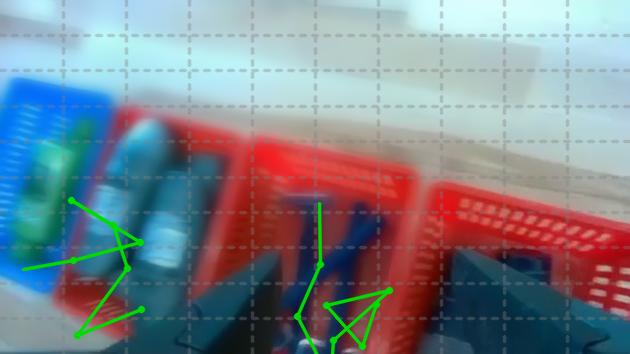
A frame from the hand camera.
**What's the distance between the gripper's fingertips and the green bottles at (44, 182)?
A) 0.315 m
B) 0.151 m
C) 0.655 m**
A

